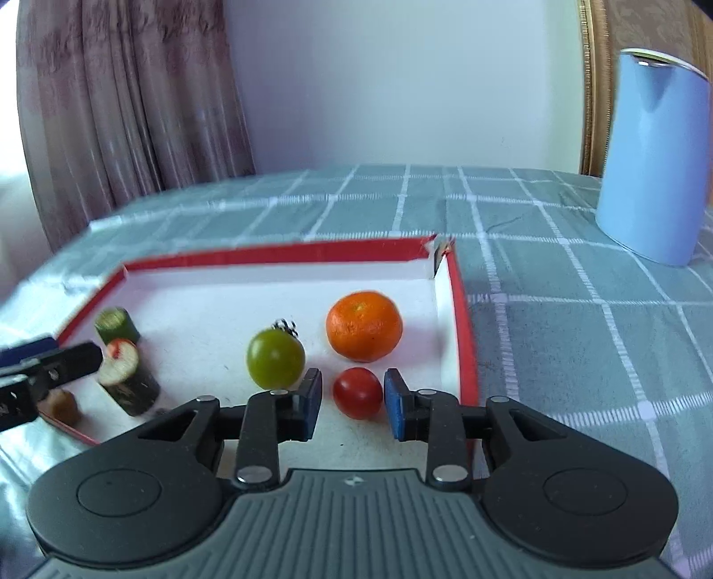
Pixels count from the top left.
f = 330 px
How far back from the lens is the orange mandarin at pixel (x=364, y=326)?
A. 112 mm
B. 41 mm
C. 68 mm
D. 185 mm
D. 185 mm
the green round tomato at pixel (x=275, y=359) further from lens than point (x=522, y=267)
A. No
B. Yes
A. No
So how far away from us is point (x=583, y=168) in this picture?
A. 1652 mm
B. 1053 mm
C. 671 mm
C. 671 mm
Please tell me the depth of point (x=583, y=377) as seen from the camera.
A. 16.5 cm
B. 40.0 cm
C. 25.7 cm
A. 16.5 cm
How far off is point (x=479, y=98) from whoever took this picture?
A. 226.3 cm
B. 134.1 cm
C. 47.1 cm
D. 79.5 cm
D. 79.5 cm
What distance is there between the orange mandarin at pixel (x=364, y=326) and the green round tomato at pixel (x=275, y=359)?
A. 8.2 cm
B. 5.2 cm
B. 5.2 cm
